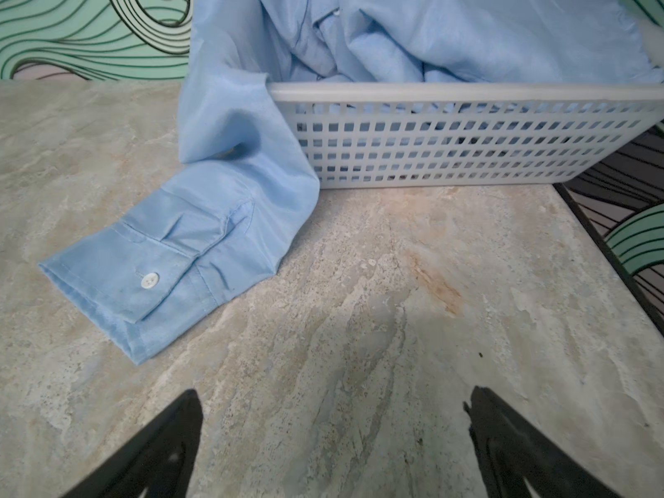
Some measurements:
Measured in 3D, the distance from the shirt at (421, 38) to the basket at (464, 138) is 7.3 centimeters.
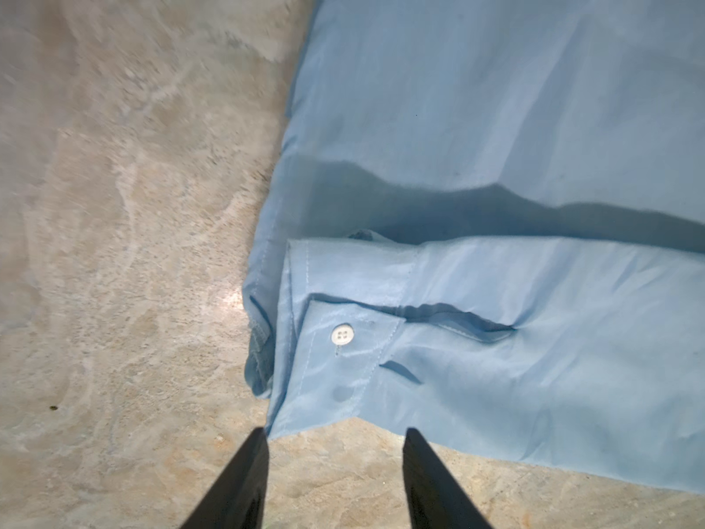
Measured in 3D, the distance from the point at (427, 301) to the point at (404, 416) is 7.3 centimeters.
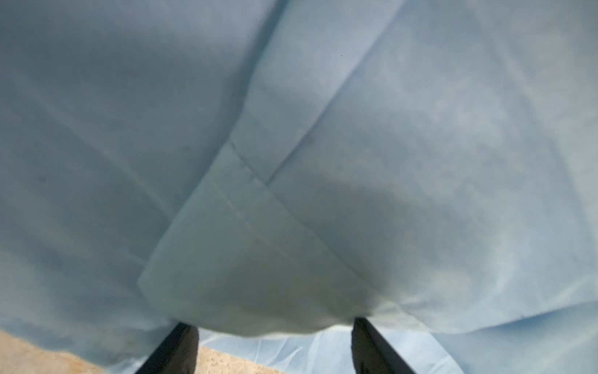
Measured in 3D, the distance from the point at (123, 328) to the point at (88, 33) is 11.2 centimeters.
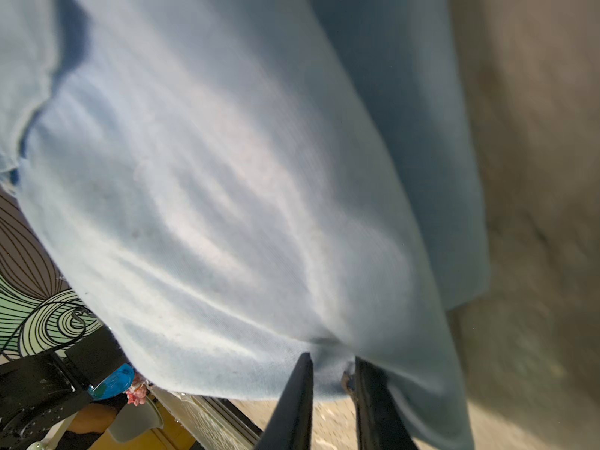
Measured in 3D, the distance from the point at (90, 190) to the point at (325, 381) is 10.2 centimeters.
